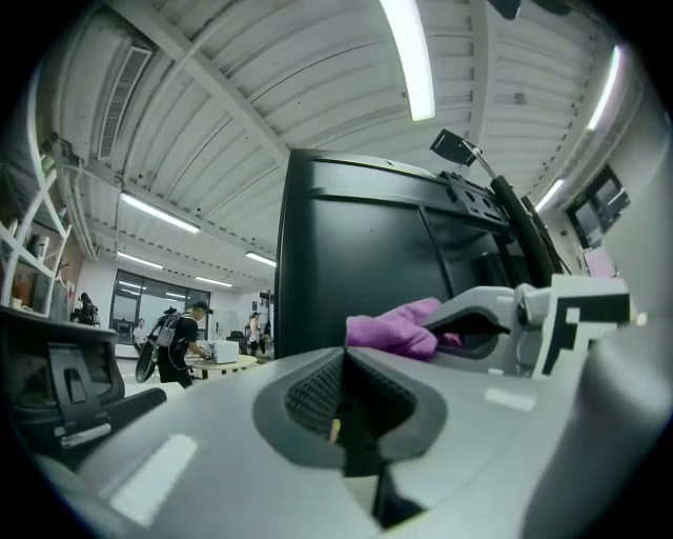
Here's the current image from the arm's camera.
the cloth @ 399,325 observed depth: 16 cm
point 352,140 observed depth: 137 cm
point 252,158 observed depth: 139 cm
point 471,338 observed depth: 21 cm
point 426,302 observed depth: 19 cm
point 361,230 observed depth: 27 cm
